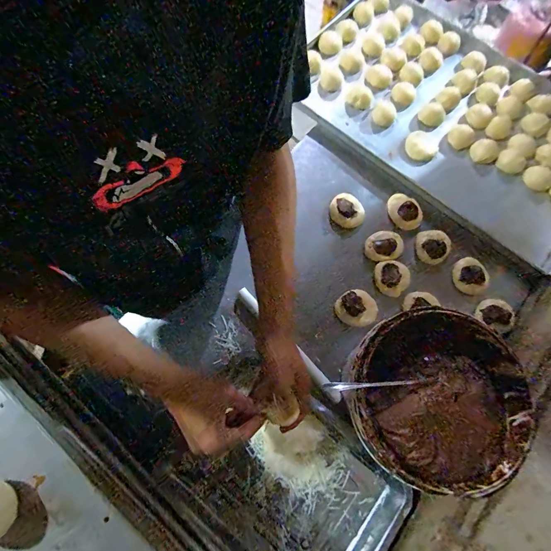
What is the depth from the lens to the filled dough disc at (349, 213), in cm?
64.0
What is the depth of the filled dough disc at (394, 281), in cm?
59.8
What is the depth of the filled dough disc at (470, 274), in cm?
60.9
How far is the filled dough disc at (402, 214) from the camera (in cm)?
64.3
